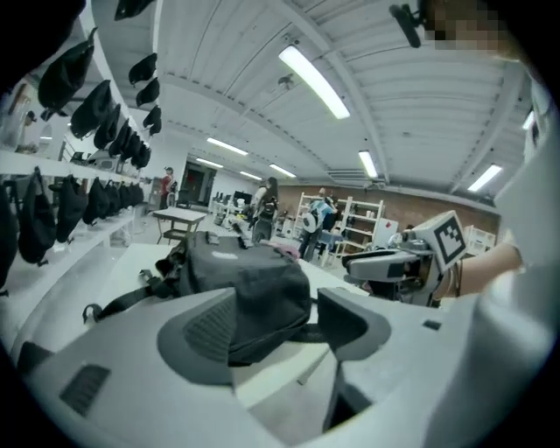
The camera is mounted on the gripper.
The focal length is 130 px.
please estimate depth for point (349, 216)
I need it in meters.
3.848m
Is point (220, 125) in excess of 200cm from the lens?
yes
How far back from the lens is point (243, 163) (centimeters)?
506.1cm
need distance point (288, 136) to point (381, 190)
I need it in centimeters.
324.4cm
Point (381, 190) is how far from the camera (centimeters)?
348.8cm
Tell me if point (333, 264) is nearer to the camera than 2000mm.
no
